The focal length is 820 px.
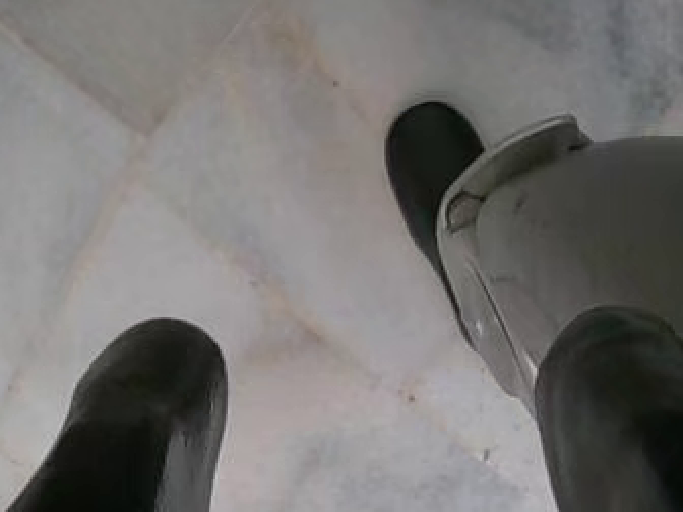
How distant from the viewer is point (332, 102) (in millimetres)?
584

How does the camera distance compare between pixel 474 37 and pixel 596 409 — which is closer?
pixel 596 409

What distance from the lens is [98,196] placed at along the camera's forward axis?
1.961 feet

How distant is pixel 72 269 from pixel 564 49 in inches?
15.18

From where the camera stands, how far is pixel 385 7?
0.569 m

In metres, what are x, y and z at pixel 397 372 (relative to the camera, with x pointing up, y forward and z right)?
(-0.089, 0.617, 0.043)

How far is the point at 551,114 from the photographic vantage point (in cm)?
58.4

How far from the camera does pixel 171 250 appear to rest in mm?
605

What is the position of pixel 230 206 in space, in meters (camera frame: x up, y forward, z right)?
(0.035, 0.599, -0.080)

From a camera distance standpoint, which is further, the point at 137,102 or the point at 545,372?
the point at 137,102

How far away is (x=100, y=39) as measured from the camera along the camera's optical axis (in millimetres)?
576

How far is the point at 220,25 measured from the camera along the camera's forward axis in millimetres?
574

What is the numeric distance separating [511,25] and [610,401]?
20.66 inches

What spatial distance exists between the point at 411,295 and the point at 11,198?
303 mm

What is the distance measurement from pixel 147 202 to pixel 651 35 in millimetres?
369

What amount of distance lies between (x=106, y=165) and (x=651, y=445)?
562mm

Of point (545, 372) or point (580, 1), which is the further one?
point (580, 1)

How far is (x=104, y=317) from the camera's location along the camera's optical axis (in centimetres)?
61.4

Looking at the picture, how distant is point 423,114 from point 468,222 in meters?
0.242

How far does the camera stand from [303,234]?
0.602m

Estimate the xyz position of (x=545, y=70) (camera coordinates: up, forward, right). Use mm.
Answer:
(127, 578, 141)
